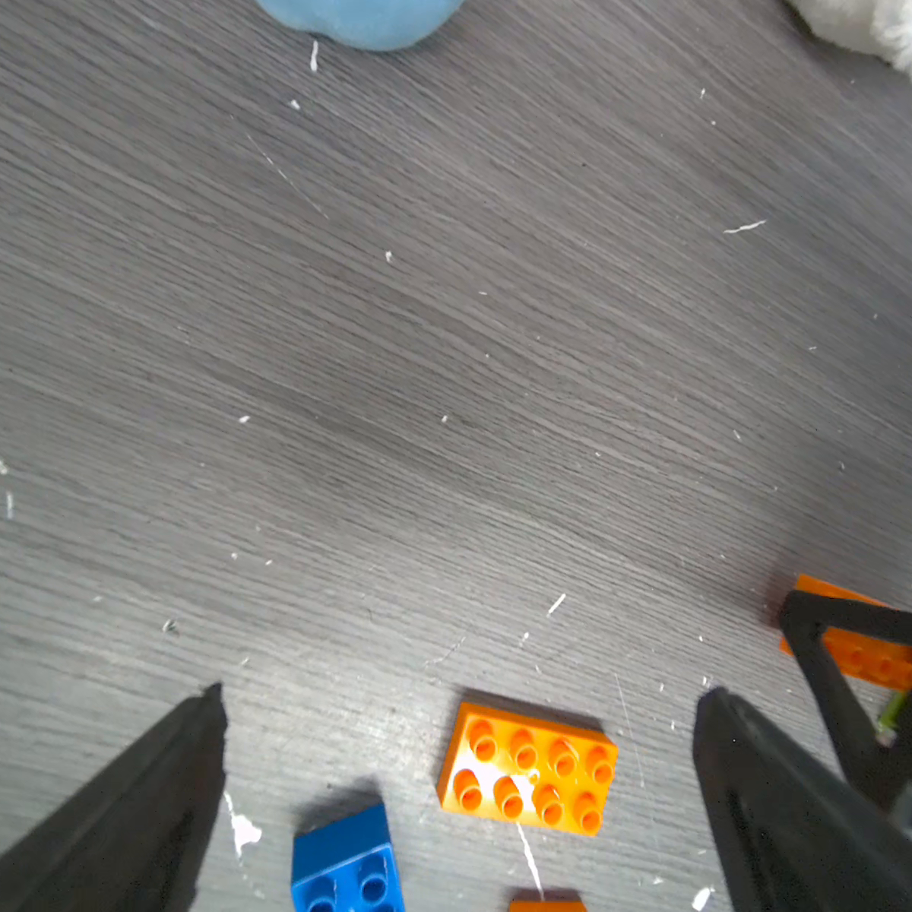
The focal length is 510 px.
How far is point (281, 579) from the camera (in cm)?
17.0
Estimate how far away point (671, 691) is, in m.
0.21
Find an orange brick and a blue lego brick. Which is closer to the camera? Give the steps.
Orange brick: at (527, 771), depth ≈ 17.8 cm
Blue lego brick: at (344, 866), depth ≈ 15.7 cm
Comparison: 15.7 < 17.8
Answer: blue lego brick
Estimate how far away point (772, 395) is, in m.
0.23
